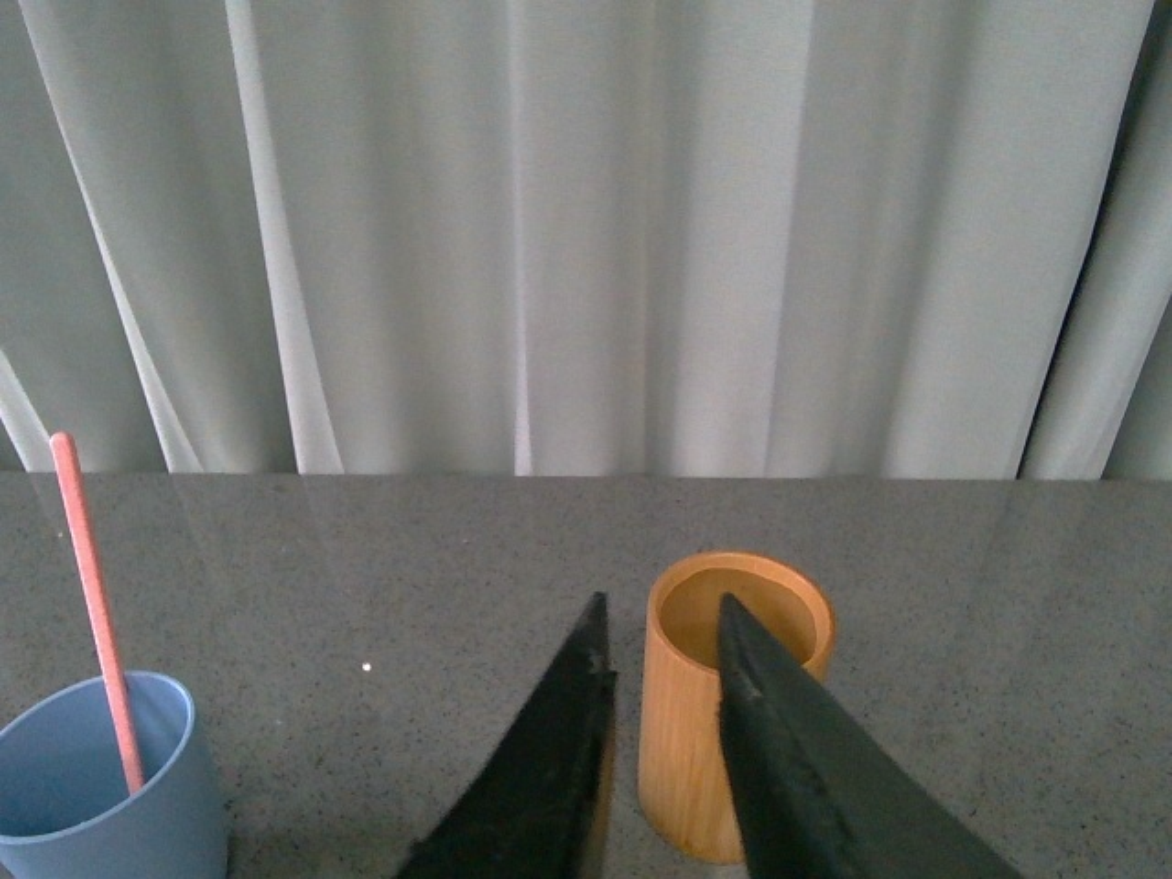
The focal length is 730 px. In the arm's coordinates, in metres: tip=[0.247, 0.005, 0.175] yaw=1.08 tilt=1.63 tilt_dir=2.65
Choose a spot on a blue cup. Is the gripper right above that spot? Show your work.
Blue cup: at (176, 834)
Going straight down, the gripper lands: below the picture
Gap right in the picture ≈ -0.183 m
Gap up in the picture ≈ 0.114 m
Picture right, in the arm's axes = (cos(yaw), sin(yaw)) = (cos(1.08), sin(1.08)) = (0.471, 0.882)
Picture up, in the arm's axes = (-sin(yaw), cos(yaw)) = (-0.882, 0.471)
Move = gap right × picture right + gap up × picture up = -0.183 × (0.471, 0.882) + 0.114 × (-0.882, 0.471) = (-0.187, -0.108) m
Target = tip + move = (0.247, 0.005) + (-0.187, -0.108) = (0.060, -0.103) m
Length of the move = √((-0.187)² + (-0.108)²) = 0.216 m
Lined up (within 0.02 m)? 0.216 ≥ 0.02, so no
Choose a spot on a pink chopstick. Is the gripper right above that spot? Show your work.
Pink chopstick: at (63, 447)
Going straight down, the gripper lands: below the picture
Gap right in the picture ≈ -0.213 m
Gap up in the picture ≈ 0.169 m
Picture right, in the arm's axes = (cos(yaw), sin(yaw)) = (cos(1.08), sin(1.08)) = (0.471, 0.882)
Picture up, in the arm's axes = (-sin(yaw), cos(yaw)) = (-0.882, 0.471)
Move = gap right × picture right + gap up × picture up = -0.213 × (0.471, 0.882) + 0.169 × (-0.882, 0.471) = (-0.249, -0.108) m
Target = tip + move = (0.247, 0.005) + (-0.249, -0.108) = (-0.002, -0.103) m
Length of the move = √((-0.249)² + (-0.108)²) = 0.271 m
Lined up (within 0.02 m)? 0.271 ≥ 0.02, so no
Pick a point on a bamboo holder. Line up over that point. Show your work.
Bamboo holder: at (685, 795)
Going straight down, the gripper lands: below the picture
Gap right in the picture ≈ 0.031 m
Gap up in the picture ≈ 0.144 m
Picture right, in the arm's axes = (cos(yaw), sin(yaw)) = (cos(1.08), sin(1.08)) = (0.471, 0.882)
Picture up, in the arm's axes = (-sin(yaw), cos(yaw)) = (-0.882, 0.471)
Move = gap right × picture right + gap up × picture up = 0.031 × (0.471, 0.882) + 0.144 × (-0.882, 0.471) = (-0.112, 0.095) m
Target = tip + move = (0.247, 0.005) + (-0.112, 0.095) = (0.135, 0.100) m
Length of the move = √((-0.112)² + 0.095²) = 0.147 m
Lined up before moving (within 0.02 m)? 0.147 ≥ 0.02, so no
